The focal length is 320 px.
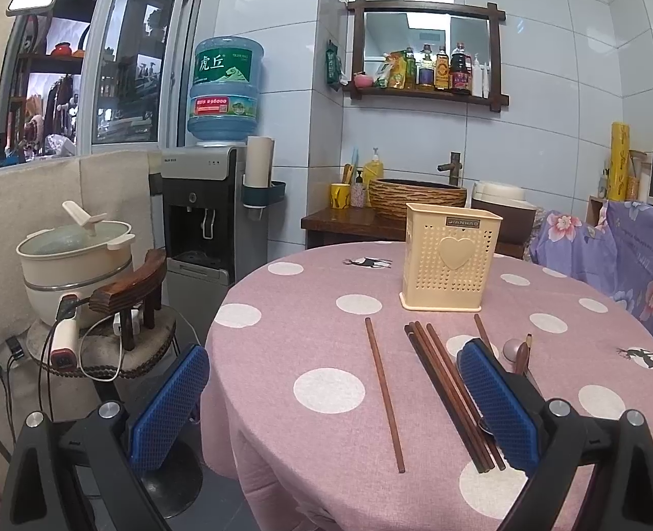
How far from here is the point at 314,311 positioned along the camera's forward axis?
0.462m

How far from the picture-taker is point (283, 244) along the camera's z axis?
1263 mm

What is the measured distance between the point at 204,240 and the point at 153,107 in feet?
1.945

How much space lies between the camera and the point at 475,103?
3.833 feet

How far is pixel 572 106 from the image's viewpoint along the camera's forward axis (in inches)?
39.97

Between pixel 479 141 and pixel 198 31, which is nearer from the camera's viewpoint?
pixel 198 31

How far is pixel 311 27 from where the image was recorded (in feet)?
3.113

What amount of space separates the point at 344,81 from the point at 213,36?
0.652 m

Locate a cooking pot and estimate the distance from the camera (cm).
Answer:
[75, 253], 43.6 cm

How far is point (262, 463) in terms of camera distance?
26.1 centimetres

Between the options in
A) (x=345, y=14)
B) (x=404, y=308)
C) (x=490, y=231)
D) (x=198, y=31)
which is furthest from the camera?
(x=345, y=14)

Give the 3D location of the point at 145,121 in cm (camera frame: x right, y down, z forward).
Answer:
(-70.9, -55.1, 97.9)

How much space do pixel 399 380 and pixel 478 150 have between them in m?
1.310

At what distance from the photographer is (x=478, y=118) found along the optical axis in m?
1.214

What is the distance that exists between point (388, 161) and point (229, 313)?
1.205 metres

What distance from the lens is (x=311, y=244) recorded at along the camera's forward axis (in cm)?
122.7

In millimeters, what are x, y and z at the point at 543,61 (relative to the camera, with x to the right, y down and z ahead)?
(1043, -975, 992)

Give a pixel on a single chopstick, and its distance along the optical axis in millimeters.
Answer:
[385, 394], 292 millimeters

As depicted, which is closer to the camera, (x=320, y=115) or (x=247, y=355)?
(x=247, y=355)
